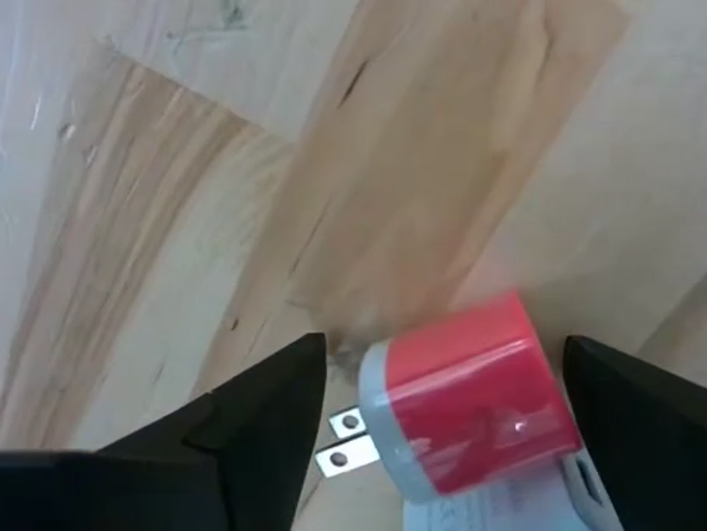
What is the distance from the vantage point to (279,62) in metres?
0.092

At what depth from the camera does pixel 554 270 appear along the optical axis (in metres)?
0.101

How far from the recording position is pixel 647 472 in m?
0.071

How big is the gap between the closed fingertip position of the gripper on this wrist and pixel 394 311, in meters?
0.015

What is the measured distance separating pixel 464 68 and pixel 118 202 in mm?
78

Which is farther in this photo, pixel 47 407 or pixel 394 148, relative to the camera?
pixel 47 407

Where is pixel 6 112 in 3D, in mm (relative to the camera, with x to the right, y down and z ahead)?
(-69, -31, 103)

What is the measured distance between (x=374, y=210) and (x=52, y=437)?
109mm

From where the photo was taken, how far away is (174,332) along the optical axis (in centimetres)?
12.0

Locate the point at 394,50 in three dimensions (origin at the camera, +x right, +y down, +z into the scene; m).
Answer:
(0.008, -0.040, 0.090)

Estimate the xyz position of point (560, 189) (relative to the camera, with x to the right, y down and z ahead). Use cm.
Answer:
(4.3, -1.6, 9.5)

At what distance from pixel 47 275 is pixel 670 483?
0.437 ft

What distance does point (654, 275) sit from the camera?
9.8cm

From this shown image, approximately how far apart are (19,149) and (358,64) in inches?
2.87

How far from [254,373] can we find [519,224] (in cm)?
6.0

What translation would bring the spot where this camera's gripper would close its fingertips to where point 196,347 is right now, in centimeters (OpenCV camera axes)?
(-5.9, 0.0, 1.2)

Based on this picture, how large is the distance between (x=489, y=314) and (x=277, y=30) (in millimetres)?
68

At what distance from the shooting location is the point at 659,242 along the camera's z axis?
95mm

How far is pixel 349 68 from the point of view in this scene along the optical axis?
9.3 centimetres

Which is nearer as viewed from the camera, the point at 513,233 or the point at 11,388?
the point at 513,233

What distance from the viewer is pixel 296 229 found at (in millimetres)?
106

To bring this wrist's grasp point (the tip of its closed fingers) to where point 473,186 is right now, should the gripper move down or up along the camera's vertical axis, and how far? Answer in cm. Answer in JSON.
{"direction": "up", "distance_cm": 3.6}

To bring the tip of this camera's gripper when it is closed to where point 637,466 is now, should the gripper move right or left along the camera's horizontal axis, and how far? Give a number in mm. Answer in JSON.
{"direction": "right", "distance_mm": 26}

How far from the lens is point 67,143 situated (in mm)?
104
